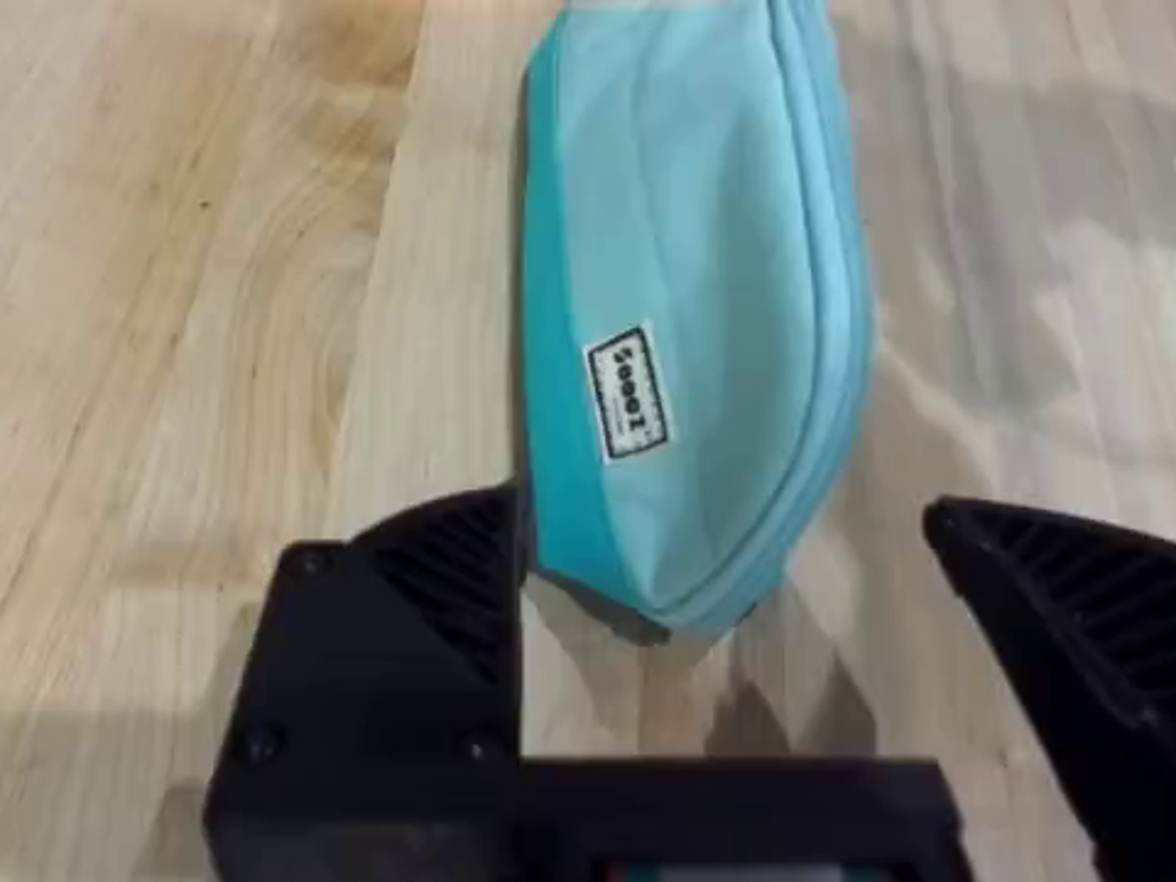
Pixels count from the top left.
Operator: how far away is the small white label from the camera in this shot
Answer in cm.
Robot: 23 cm
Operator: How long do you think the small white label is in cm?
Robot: 3 cm
